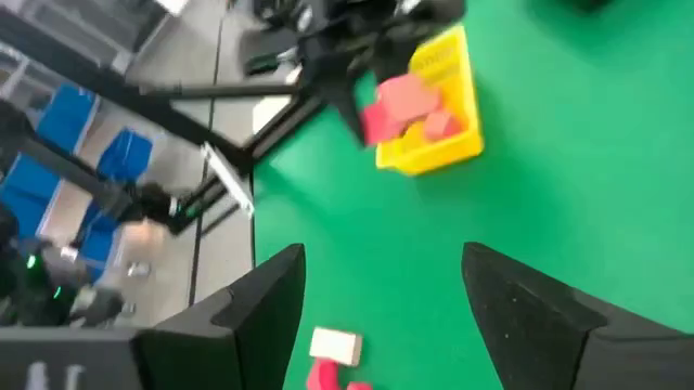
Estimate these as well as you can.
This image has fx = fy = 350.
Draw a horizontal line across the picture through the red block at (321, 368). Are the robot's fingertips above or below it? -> Above.
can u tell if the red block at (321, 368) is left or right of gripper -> Left.
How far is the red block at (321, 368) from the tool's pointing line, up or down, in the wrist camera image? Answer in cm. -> Down: 24.4 cm.
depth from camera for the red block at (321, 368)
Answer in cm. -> 36.7 cm.
